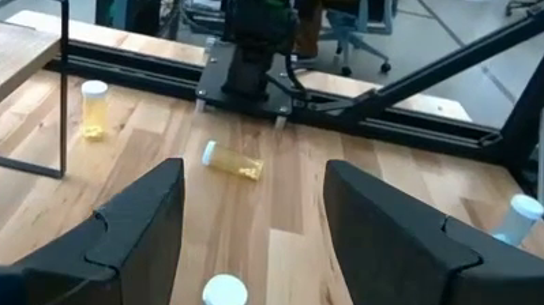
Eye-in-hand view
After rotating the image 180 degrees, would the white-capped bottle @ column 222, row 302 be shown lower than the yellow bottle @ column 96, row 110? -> no
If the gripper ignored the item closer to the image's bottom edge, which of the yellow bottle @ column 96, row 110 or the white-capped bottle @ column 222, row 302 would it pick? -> the yellow bottle
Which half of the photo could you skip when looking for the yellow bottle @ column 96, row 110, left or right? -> right
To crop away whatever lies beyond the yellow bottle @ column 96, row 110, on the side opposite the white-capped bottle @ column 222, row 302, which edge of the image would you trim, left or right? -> left
